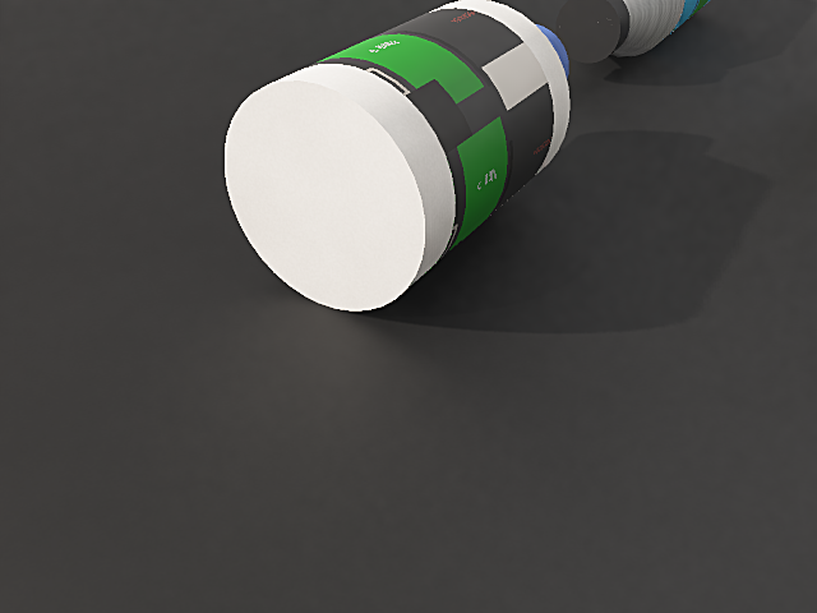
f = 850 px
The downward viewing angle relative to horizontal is 34 degrees.
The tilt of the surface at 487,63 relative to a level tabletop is 38 degrees.
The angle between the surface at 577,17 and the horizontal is 90 degrees.
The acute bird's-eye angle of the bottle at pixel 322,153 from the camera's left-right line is 59 degrees.
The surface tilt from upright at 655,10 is 8 degrees.
